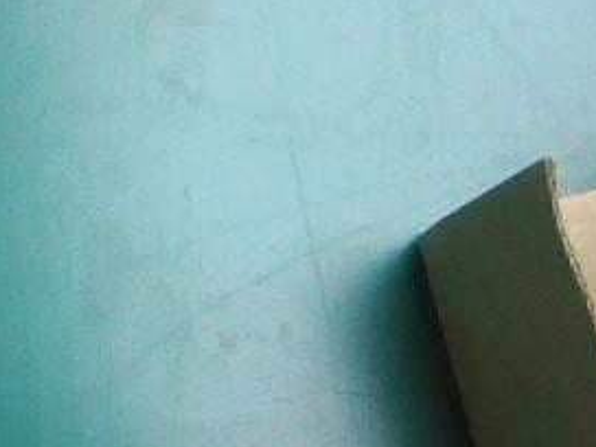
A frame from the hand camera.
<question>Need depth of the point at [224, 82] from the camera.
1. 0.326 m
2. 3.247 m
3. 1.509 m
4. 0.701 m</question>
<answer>1</answer>
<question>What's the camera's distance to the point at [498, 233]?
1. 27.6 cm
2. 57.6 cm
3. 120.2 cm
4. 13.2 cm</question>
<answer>1</answer>
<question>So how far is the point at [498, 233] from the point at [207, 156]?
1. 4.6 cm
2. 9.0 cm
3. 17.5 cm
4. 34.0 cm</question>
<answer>2</answer>
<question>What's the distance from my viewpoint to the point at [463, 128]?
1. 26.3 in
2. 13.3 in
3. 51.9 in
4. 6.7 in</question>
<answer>2</answer>
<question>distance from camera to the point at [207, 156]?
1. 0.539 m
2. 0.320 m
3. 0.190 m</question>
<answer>2</answer>
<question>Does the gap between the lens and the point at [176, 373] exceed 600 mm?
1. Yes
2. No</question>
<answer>2</answer>
